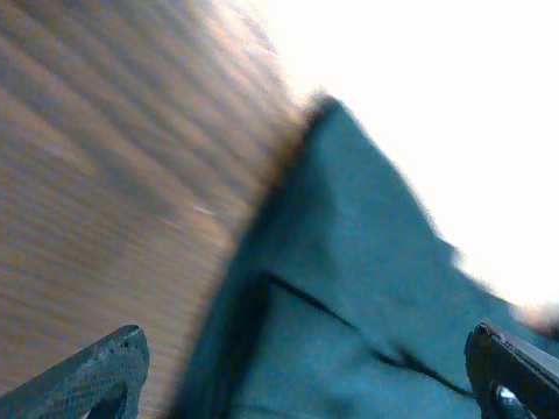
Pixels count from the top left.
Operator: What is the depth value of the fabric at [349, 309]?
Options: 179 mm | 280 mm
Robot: 179 mm
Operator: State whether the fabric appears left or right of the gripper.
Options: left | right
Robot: right
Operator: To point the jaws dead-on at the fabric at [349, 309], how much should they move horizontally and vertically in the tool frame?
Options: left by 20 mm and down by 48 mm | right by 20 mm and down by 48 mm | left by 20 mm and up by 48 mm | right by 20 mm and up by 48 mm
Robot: right by 20 mm and down by 48 mm
